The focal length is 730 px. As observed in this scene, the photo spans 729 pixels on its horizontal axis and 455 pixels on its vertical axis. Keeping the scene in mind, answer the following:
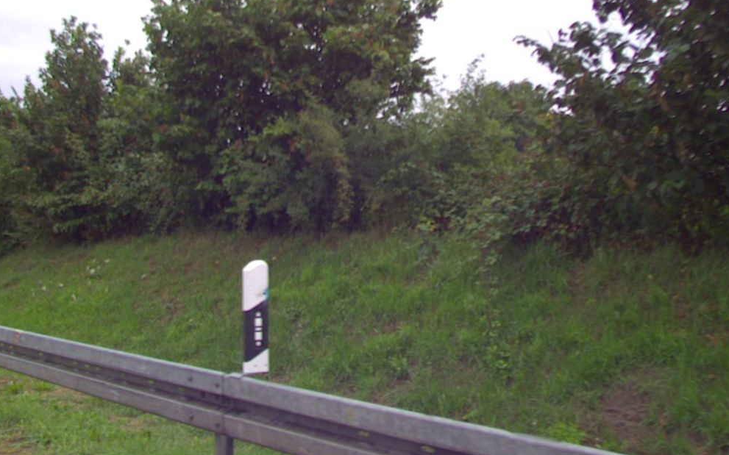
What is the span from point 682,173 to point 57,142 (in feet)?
35.9

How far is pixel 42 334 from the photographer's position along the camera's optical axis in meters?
10.2

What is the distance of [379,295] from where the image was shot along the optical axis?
25.2 feet

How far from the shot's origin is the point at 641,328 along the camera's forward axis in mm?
5922

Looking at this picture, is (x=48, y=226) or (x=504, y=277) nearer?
(x=504, y=277)

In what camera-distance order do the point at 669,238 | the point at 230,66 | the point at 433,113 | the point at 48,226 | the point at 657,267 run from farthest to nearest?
the point at 48,226 > the point at 230,66 > the point at 433,113 > the point at 669,238 > the point at 657,267

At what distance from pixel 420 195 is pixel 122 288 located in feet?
15.1

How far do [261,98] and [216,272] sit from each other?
2510mm

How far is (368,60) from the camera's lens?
975cm

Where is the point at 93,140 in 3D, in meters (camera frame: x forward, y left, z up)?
(14.09, 5.33, 1.68)

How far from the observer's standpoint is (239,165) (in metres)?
10.1

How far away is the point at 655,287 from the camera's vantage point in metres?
6.33

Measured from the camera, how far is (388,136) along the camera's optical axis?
9.14m

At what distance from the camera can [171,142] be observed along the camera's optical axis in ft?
36.0

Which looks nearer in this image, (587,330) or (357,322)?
(587,330)

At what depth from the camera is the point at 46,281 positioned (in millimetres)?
12383

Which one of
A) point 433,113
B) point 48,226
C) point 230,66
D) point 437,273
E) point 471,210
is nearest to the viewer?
point 437,273

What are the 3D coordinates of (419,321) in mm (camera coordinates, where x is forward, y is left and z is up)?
(7017, -511, -867)

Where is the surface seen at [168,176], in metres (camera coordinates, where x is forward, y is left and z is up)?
(11.17, 3.05, 0.77)

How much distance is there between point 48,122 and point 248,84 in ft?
15.9

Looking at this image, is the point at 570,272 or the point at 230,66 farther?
the point at 230,66

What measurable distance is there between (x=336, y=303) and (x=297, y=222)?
2472 mm

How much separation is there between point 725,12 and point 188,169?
8727mm
